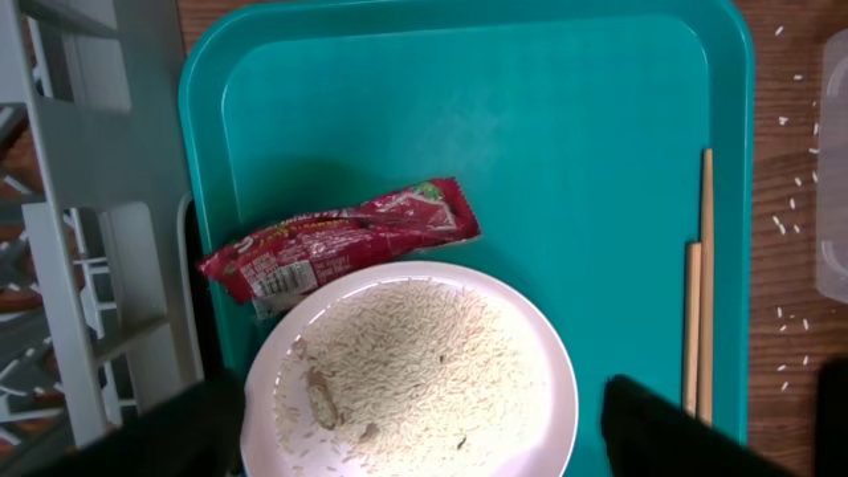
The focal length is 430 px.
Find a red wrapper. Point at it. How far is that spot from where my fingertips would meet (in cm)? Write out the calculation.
Where the fingertips would meet: at (421, 391), depth ≈ 9.5 cm
Red wrapper: at (319, 245), depth ≈ 22.2 cm
Forward = object depth − fingertip depth = 22.2 − 9.5 = 12.7 cm
Right of the fingertips ≈ -5.3 cm
Down from the fingertips ≈ -3.0 cm
Distance = √(forward² + right² + down²) = √(12.7² + (-5.3)² + (-3.0)²) = 14.1 cm
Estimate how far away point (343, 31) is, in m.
0.22
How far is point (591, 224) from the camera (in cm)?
25.4
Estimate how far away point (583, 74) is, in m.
0.24
